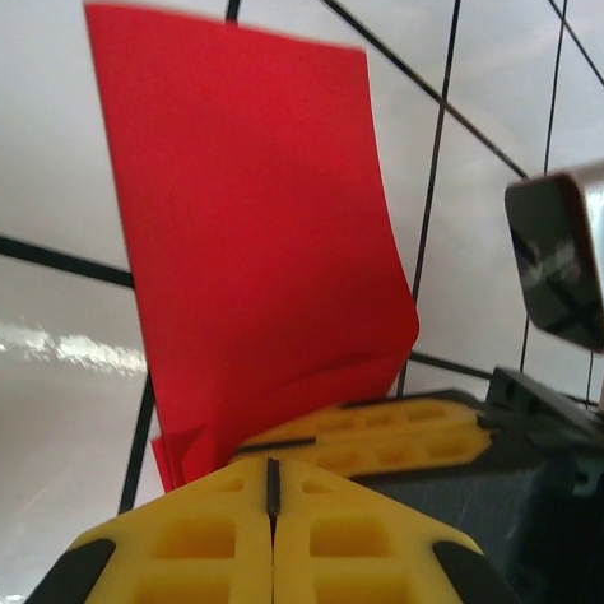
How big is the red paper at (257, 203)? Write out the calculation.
Actual size: about 10.9 cm
Endpoints: (228, 24), (292, 417)
Size in the image = sqrt((292 - 228)^2 + (417 - 24)^2) = 398 px
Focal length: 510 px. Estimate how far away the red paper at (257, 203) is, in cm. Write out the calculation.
Distance from the camera = focal length * actual size / size in the image = 510 * 10.9 / 398 = 14.0 cm
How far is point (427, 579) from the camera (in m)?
0.056
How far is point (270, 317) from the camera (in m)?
0.142
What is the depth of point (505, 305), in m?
0.236
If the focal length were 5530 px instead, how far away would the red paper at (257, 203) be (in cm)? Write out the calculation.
Distance from the camera = focal length * actual size / size in the image = 5530 * 10.9 / 398 = 151.4 cm
